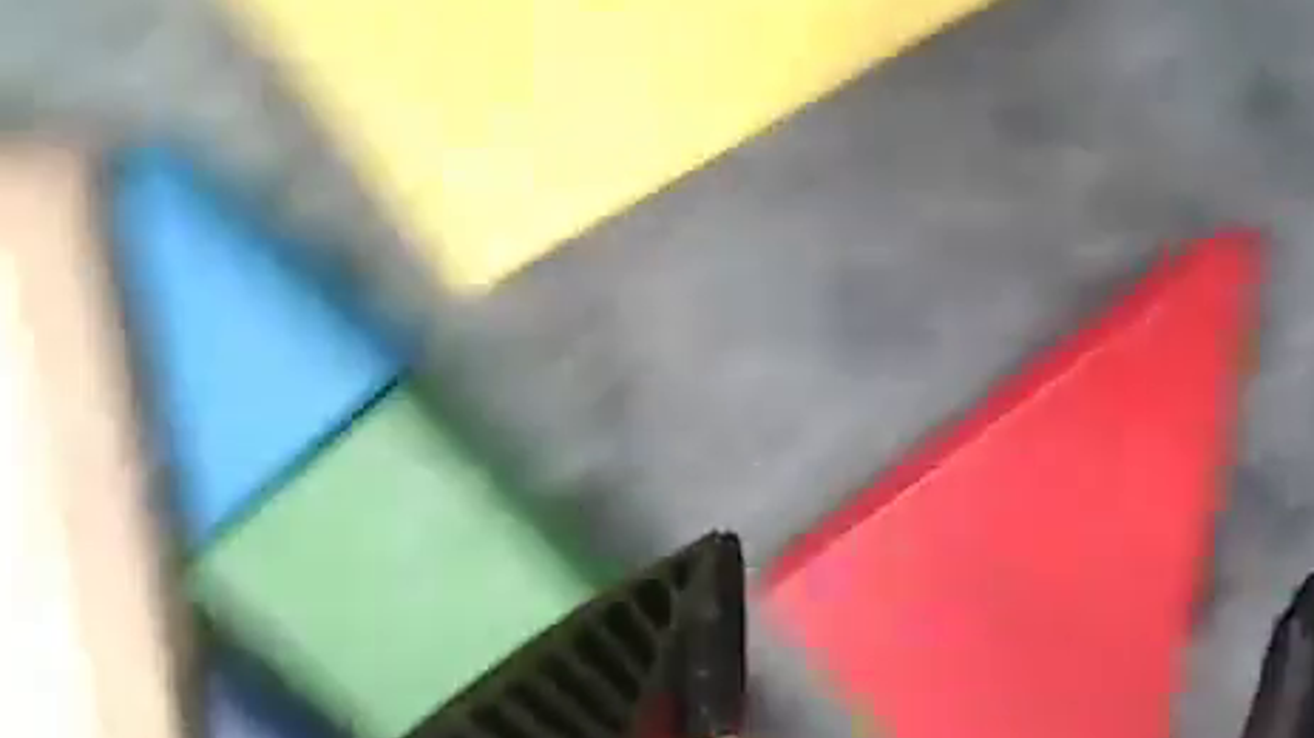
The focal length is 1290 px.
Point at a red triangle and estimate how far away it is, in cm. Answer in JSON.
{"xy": [997, 600], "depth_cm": 14.6}
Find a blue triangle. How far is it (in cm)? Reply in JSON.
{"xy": [259, 361], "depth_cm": 13.8}
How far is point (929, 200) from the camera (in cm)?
13.8
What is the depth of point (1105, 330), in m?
0.137
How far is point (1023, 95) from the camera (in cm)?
13.4
